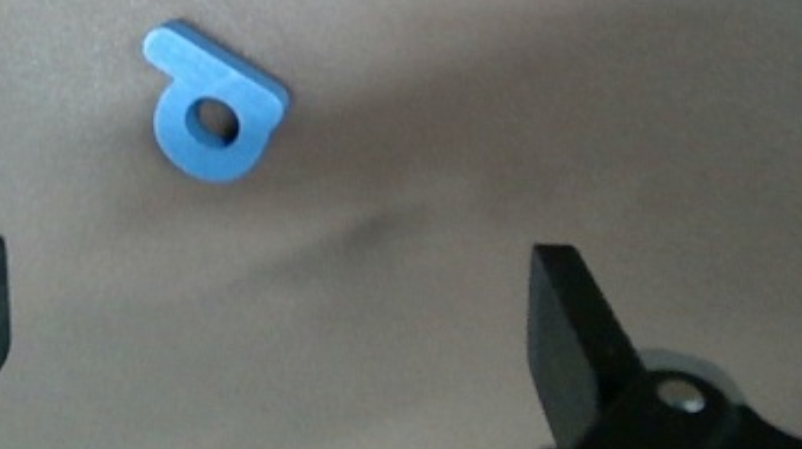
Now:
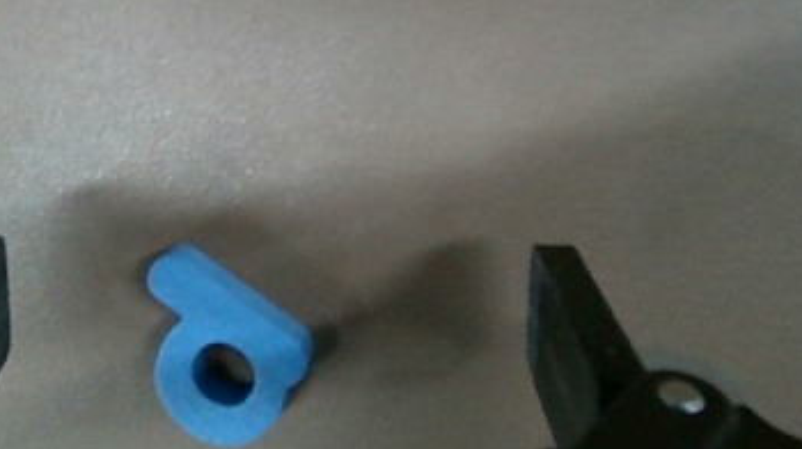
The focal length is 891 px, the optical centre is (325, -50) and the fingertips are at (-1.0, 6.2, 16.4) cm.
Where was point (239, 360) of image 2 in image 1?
[225, 110]
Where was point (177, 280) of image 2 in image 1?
[169, 50]
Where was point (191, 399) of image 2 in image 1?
[185, 144]
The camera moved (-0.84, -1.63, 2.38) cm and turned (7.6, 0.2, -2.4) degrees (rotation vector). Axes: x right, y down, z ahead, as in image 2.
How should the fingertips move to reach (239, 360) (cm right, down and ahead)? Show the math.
Same point in image 1: (225, 110)
Lens distortion: small
Corrected for the turn = (225, 110) rotated by (-7.6, -0.2, 2.4) degrees = (209, 231)
Parallax in y = 231 − 360 = -129 px
Pixels from centre = 231 − (-50) = 281 px
Depth = (focal length × move down − pixels from centre × move ahead) ÷ parallax = (891 × (-1.63) − 281 × 2.38) ÷ (-129) = (-1452.33 − 668.78) ÷ (-129) = -2121.11 ÷ (-129) = 16.4 cm
Right of the camera = (x − centre x) × depth ÷ focal length = (239 − 325) × 16.4 ÷ 891 = -1.6 cm
Down from the camera = (y − centre y) × depth ÷ focal length = (360 − (-50)) × 16.4 ÷ 891 = 7.5 cm
Offset = (right, down, depth) − fingertips = (-1.6, 7.5, 16.4) − (-1.0, 6.2, 16.4) = (-0.6, 1.3, 0.0) cm
Is that point where the fingertips would close? maybe
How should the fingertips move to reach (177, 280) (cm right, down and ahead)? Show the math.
Same point in image 1: (169, 50)
Lens distortion: small
Corrected for the turn = (169, 50) rotated by (-7.6, -0.2, 2.4) degrees = (155, 165)
Parallax in y = 165 − 280 = -115 px
Pixels from centre = 165 − (-50) = 215 px
Depth = (focal length × move down − pixels from centre × move ahead) ÷ parallax = (891 × (-1.63) − 215 × 2.38) ÷ (-115) = (-1452.33 − 511.7) ÷ (-115) = -1964.03 ÷ (-115) = 17.1 cm
Right of the camera = (x − centre x) × depth ÷ focal length = (177 − 325) × 17.1 ÷ 891 = -2.8 cm
Down from the camera = (y − centre y) × depth ÷ focal length = (280 − (-50)) × 17.1 ÷ 891 = 6.3 cm
Offset = (right, down, depth) − fingertips = (-2.8, 6.3, 17.1) − (-1.0, 6.2, 16.4) = (-1.8, 0.1, 0.7) cm
Is that point where the fingertips would close? maybe
